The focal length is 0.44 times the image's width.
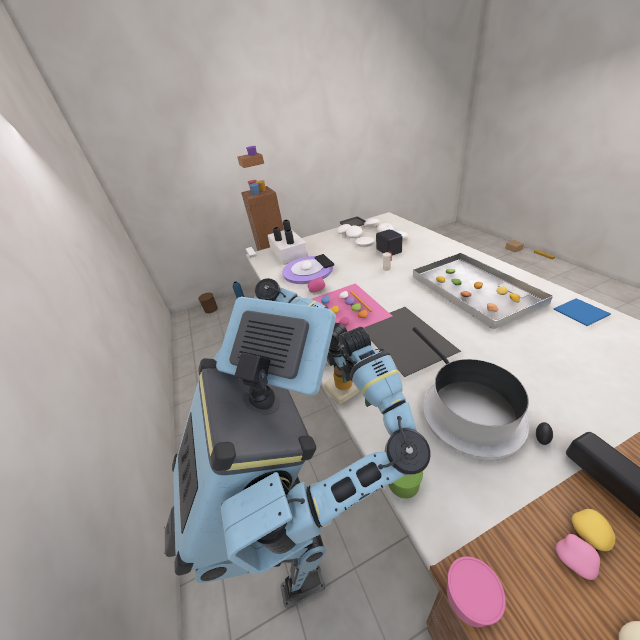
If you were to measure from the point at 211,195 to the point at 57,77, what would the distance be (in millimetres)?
1283

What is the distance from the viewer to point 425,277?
1.995 metres

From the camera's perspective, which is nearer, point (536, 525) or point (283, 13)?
point (536, 525)

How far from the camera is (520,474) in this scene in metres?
0.989

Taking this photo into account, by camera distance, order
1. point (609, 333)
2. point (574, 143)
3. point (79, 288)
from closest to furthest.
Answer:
point (609, 333) → point (79, 288) → point (574, 143)

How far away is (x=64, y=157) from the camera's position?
205.0 cm

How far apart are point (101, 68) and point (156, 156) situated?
0.635 meters

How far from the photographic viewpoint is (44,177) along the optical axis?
1654 millimetres

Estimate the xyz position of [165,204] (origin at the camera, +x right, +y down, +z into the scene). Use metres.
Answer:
(-1.484, -1.109, 2.916)

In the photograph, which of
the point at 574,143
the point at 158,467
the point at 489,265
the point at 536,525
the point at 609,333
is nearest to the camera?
the point at 536,525

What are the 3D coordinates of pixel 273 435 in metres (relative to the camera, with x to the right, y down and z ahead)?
(-0.112, 0.278, 0.730)

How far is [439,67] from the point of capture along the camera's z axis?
10.697 ft

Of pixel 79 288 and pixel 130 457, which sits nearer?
pixel 130 457

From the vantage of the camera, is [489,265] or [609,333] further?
[489,265]

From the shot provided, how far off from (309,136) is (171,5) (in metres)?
1.389

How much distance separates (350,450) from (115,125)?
310.8cm

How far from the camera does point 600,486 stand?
93.2 cm

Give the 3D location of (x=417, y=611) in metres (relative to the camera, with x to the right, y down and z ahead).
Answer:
(0.417, 1.247, 1.298)

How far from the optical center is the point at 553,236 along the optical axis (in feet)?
10.780

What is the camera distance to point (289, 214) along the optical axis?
3.444m

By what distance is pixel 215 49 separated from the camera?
2.489 metres

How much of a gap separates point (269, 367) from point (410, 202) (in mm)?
3868

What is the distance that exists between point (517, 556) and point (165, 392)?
7.479 ft
